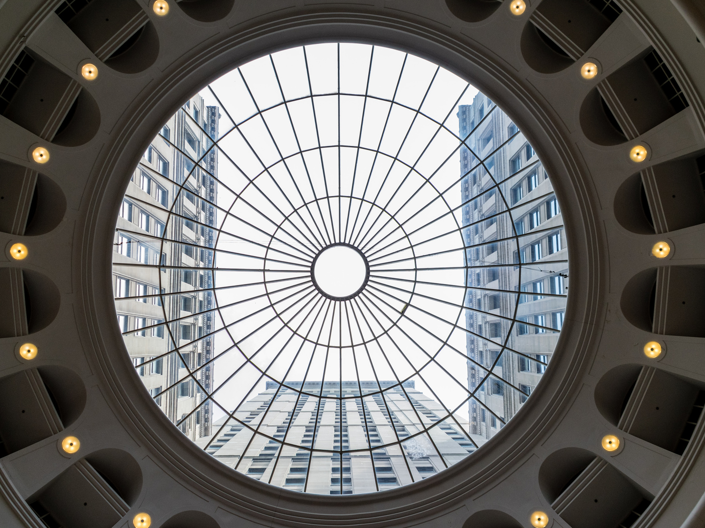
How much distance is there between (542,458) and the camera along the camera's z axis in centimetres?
1557

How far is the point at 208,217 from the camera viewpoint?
891 inches

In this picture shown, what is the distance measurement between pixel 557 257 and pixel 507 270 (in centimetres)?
265

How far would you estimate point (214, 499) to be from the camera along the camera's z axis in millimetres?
15686

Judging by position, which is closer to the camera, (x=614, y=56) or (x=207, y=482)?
(x=614, y=56)

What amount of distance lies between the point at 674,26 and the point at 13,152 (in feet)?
55.7

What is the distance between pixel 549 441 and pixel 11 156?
60.1 feet

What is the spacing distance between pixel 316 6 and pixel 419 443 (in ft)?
64.5

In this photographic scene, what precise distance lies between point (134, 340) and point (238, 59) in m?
16.2

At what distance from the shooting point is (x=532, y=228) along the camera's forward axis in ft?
89.0

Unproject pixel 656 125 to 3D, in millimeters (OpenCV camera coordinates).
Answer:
(8376, -3826, 13245)

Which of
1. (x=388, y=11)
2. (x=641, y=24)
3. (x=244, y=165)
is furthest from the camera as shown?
(x=244, y=165)

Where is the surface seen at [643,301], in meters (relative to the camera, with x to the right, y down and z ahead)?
(8.95, 1.15, 14.78)

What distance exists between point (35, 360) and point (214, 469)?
262 inches

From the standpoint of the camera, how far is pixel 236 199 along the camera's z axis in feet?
54.8

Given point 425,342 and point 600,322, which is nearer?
point 600,322

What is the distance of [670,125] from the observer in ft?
41.2

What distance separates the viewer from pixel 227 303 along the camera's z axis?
17126 mm

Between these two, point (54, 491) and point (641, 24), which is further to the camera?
point (54, 491)

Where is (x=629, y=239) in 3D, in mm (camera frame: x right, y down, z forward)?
(8097, -710, 14050)

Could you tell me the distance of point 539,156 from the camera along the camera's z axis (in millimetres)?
14955

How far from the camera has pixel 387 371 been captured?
1855 centimetres

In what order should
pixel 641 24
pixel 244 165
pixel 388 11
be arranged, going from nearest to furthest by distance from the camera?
pixel 641 24 → pixel 388 11 → pixel 244 165
